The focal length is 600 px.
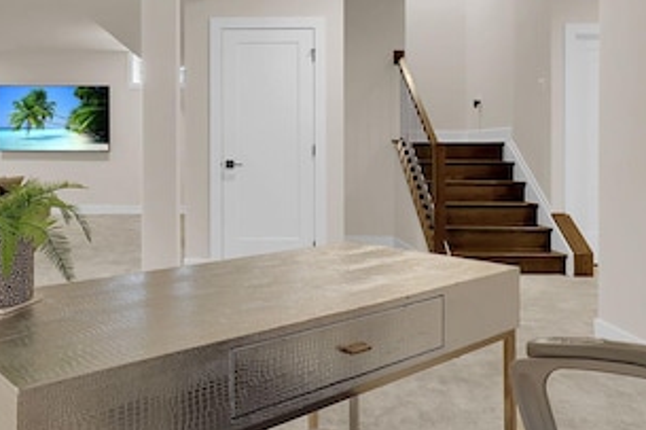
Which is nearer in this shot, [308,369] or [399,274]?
[308,369]

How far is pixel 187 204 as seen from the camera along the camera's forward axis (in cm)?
499

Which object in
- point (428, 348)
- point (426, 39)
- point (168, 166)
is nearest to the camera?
point (428, 348)

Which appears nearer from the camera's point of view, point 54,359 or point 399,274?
point 54,359

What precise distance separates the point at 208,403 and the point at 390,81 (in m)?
5.87

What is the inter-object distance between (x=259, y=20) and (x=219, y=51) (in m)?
0.43

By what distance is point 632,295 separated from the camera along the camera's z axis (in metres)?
3.30

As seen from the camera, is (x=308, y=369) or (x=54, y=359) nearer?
(x=54, y=359)

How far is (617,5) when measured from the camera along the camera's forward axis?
3.24 meters

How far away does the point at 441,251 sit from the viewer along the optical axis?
17.4ft

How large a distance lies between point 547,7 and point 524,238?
2082mm

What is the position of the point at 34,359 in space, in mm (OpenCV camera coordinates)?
(-445, 220, 900)

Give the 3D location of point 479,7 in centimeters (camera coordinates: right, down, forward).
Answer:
(184, -252, 738)

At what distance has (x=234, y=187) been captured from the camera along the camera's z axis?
504 centimetres

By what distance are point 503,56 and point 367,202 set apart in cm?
218

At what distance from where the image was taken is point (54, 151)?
9.83 meters

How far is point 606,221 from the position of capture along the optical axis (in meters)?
3.45

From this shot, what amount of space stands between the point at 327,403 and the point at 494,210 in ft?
16.2

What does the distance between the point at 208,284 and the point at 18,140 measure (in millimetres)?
9836

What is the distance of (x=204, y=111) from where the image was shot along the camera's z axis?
4.91m

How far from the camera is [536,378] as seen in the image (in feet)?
3.95

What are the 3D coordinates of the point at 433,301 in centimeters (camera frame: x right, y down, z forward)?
(23, 19, 145)

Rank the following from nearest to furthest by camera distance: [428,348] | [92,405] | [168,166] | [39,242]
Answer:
[92,405], [39,242], [428,348], [168,166]
